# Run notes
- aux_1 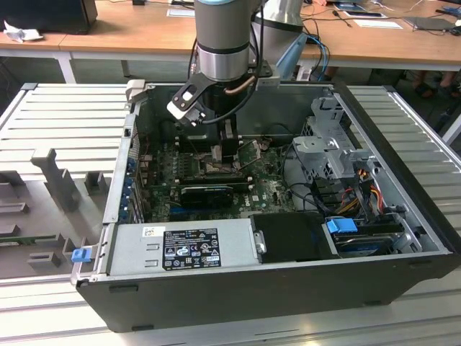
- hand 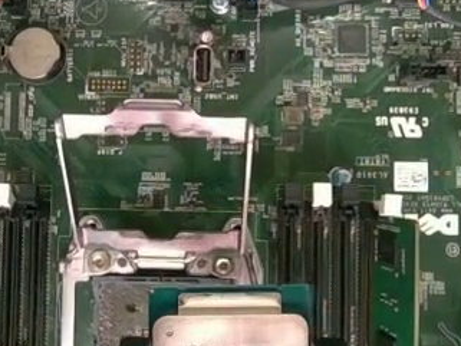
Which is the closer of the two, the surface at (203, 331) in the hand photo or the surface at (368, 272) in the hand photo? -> The surface at (203, 331) in the hand photo
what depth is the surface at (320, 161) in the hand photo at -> 22.1 centimeters
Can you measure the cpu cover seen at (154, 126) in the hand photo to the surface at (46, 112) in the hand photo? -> 4.3 centimeters
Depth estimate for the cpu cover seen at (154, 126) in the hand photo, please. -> 21.4 centimeters
